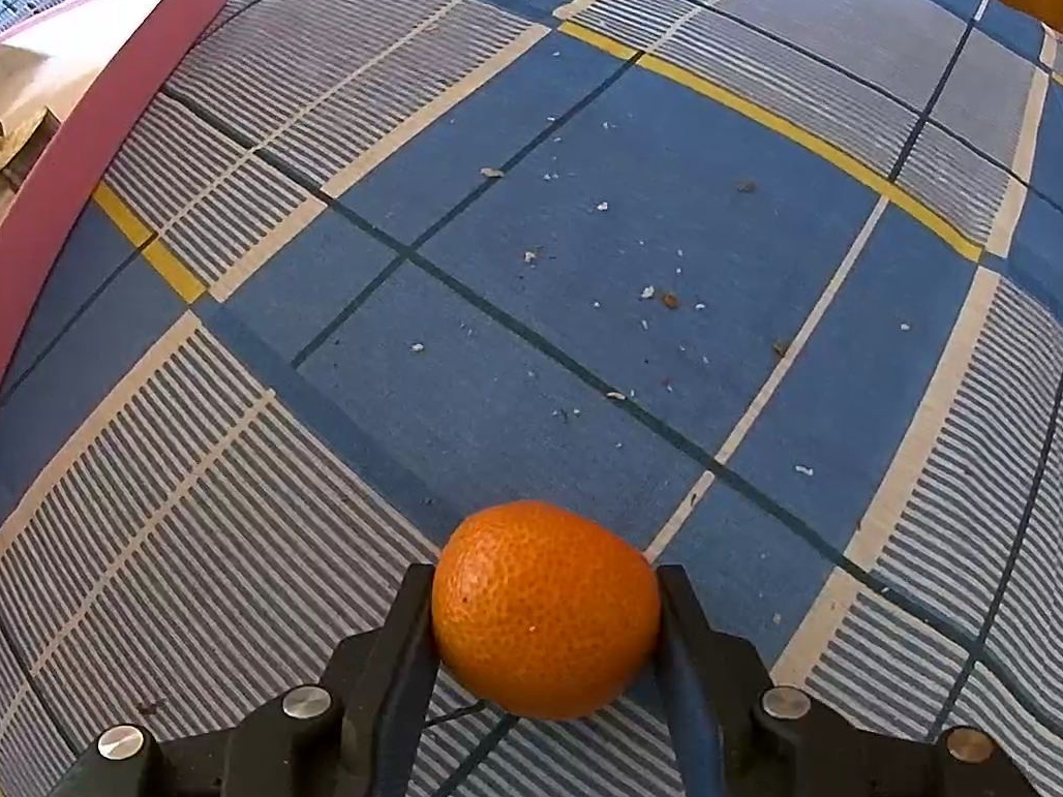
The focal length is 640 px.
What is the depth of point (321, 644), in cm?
12.4
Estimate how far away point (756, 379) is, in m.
0.15
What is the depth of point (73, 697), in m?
0.12
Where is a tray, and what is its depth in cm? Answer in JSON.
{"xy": [83, 56], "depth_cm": 22.9}
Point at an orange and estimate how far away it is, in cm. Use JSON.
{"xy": [543, 606], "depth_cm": 9.3}
